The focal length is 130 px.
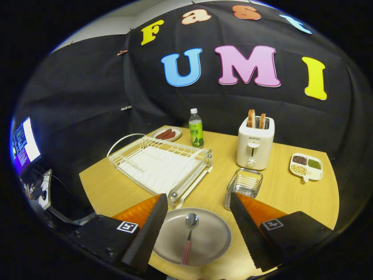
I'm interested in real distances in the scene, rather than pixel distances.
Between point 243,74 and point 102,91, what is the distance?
110.4cm

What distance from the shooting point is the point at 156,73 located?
837mm

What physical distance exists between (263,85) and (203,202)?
0.675 m

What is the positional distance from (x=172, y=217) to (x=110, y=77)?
1268 millimetres

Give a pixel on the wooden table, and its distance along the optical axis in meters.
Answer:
[297, 194], 0.240 meters

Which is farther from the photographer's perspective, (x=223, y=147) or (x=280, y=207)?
(x=223, y=147)

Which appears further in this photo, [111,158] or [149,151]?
[149,151]

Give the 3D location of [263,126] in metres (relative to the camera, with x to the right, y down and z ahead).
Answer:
(0.266, -0.055, 0.382)

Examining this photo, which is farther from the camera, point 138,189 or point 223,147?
point 223,147

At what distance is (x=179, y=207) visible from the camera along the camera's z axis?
1.053 feet

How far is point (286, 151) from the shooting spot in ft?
1.507

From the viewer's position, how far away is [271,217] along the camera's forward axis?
68mm

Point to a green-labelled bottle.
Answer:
(196, 128)

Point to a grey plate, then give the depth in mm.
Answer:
(208, 237), 211 mm

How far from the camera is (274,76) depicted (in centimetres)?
46.1

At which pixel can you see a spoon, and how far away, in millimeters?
[189, 233], 230 millimeters

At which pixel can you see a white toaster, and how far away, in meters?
[254, 145], 0.348 meters

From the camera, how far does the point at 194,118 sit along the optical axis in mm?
554

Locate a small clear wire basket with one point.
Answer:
(243, 186)

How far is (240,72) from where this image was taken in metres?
0.546

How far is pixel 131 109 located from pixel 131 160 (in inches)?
30.08

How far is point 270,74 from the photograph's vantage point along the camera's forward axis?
0.466 meters

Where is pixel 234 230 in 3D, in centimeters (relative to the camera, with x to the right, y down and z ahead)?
(10.8, 25.2, 21.5)
